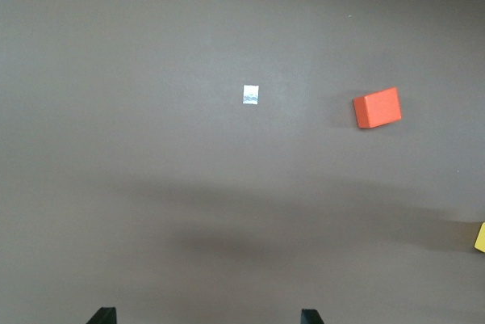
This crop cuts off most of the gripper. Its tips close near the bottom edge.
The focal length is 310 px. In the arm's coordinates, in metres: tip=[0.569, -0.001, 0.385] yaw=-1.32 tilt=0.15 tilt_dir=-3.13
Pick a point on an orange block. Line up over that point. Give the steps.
Orange block: at (378, 108)
Where the gripper would land: (230, 181)
Offset right in the picture ≈ 0.224 m
Offset up in the picture ≈ 0.116 m
Picture right, in the arm's axes = (cos(yaw), sin(yaw)) = (cos(-1.32), sin(-1.32)) = (0.248, -0.969)
Picture up, in the arm's axes = (-sin(yaw), cos(yaw)) = (0.969, 0.248)
Move = offset right × picture right + offset up × picture up = 0.224 × (0.248, -0.969) + 0.116 × (0.969, 0.248) = (0.168, -0.188) m
New position = tip + move = (0.569, -0.001) + (0.168, -0.188) = (0.737, -0.189) m
Length of the move = √(0.168² + (-0.188)²) = 0.252 m
Lined up before the move (within 0.02 m)? 0.252 ≥ 0.02, so no
